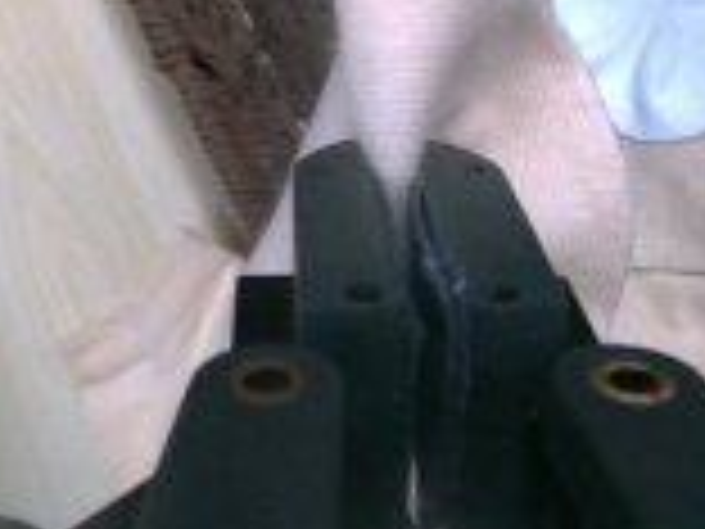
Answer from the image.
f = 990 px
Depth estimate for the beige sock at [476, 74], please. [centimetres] About 13.2 cm
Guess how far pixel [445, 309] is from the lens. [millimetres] About 87 mm
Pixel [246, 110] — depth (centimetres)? About 28.0 cm
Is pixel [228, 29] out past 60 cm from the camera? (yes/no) No
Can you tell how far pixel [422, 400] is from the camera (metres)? About 0.091 m
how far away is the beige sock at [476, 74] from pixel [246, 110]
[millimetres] About 157 mm
